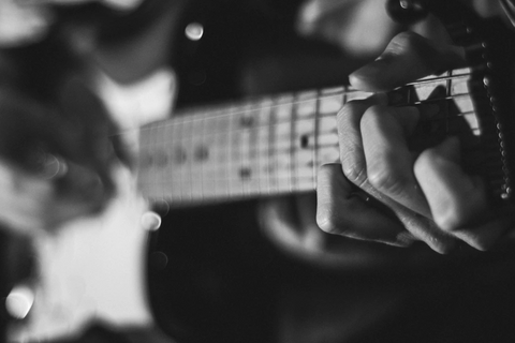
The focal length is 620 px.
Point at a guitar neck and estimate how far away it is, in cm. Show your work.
Pixel: (261, 144)
Endpoints: (138, 176), (467, 89)
Span in the image = √((467 − 138)² + (176 − 89)²) = 340 px
Physical span ≈ 19.0 cm
Depth = focal length × physical span ÷ span in the image = 620 × 19.0 ÷ 340 = 34.6 cm
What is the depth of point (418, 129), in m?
0.25
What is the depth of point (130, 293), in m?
0.48
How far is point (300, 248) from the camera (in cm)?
40.6
